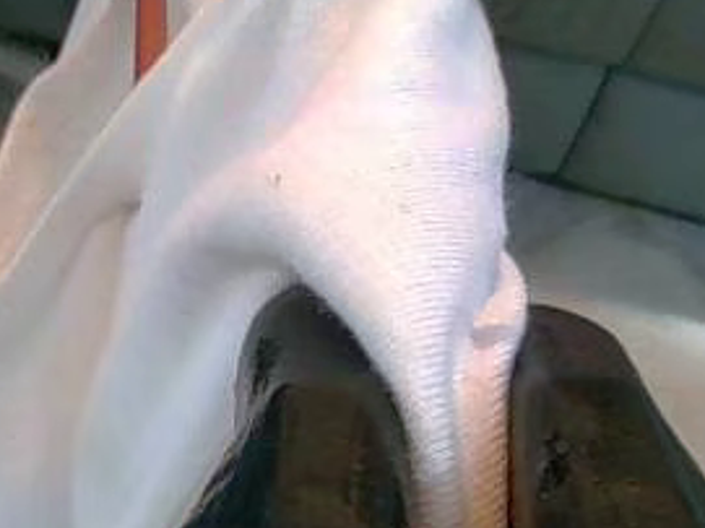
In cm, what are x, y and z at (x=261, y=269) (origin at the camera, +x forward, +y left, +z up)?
(9.7, 0.8, 0.0)

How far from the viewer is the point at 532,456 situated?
0.227 feet

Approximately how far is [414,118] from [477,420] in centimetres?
2.8

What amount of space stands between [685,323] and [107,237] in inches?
39.47

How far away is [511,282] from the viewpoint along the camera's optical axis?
0.083m

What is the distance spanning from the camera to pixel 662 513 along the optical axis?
64 millimetres

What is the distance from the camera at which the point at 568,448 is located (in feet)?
0.222

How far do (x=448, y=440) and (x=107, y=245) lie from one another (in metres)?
0.144

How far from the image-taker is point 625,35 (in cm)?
96.1

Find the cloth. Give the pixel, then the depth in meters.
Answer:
[349,89], 0.095 meters

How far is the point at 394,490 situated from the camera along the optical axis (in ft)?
0.216

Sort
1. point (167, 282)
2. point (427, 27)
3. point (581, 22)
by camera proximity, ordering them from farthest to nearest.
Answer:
point (581, 22) → point (167, 282) → point (427, 27)

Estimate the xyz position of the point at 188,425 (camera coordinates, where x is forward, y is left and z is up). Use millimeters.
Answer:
(126, 20, -19)

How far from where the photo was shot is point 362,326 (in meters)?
0.077

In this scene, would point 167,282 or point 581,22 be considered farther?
point 581,22

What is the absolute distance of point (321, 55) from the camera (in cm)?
11.1

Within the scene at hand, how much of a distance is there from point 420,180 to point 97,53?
197 mm

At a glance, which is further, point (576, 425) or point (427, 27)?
point (427, 27)
